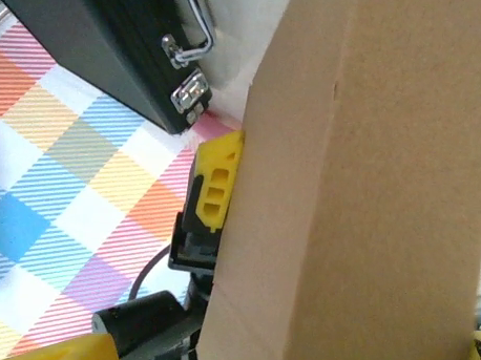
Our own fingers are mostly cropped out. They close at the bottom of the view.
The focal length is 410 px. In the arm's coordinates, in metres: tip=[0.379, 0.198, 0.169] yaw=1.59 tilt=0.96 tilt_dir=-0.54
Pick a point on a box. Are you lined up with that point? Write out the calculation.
Box: pixel (369, 176)
Where the gripper would land, going straight down: (286, 354)
Offset right in the image ≈ -0.007 m (measured parallel to the ground, though from here the point appears right of the landing spot)
Offset up in the image ≈ 0.022 m
Image right, in the arm's axes = (cos(yaw), sin(yaw)) = (cos(1.59), sin(1.59)) = (-0.019, 1.000)
Image up, in the arm's axes = (-sin(yaw), cos(yaw)) = (-1.000, -0.019)
Move = offset right × image right + offset up × image up = -0.007 × (-0.019, 1.000) + 0.022 × (-1.000, -0.019) = (-0.022, -0.007) m
Goal = tip + move = (0.379, 0.198) + (-0.022, -0.007) = (0.357, 0.191) m
Distance to move = √((-0.022)² + (-0.007)²) = 0.023 m
Lined up (within 0.02 m)? 0.023 ≥ 0.02, so no
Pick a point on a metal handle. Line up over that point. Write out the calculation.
Metal handle: pixel (195, 3)
Where the gripper would land, going straight down: (286, 354)
Offset right in the image ≈ -0.192 m
Offset up in the image ≈ -0.130 m (measured parallel to the ground, though from here the point appears above the landing spot)
Image right, in the arm's axes = (cos(yaw), sin(yaw)) = (cos(1.59), sin(1.59)) = (-0.019, 1.000)
Image up, in the arm's axes = (-sin(yaw), cos(yaw)) = (-1.000, -0.019)
Move = offset right × image right + offset up × image up = -0.192 × (-0.019, 1.000) + (-0.130) × (-1.000, -0.019) = (0.134, -0.190) m
Goal = tip + move = (0.379, 0.198) + (0.134, -0.190) = (0.513, 0.008) m
Distance to move = √(0.134² + (-0.190)²) = 0.232 m
Already lined up (within 0.02 m)? 0.232 ≥ 0.02, so no
